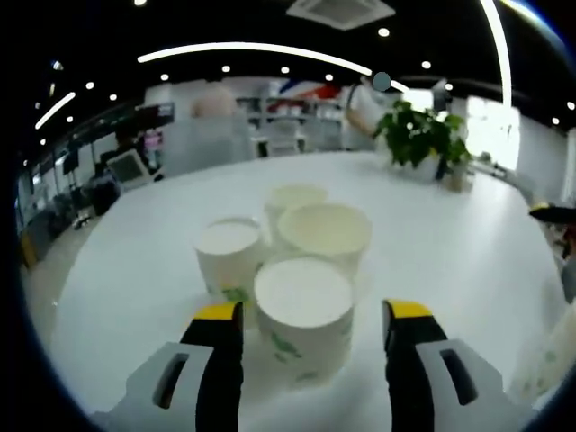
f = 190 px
real distance the white bench at (x=468, y=234) to the potted plant at (x=421, y=144) (m): 0.369
real distance the point at (x=365, y=173) to the point at (x=180, y=332) (m): 0.711
real distance the point at (x=323, y=257) to the point at (x=343, y=239) (m): 0.032
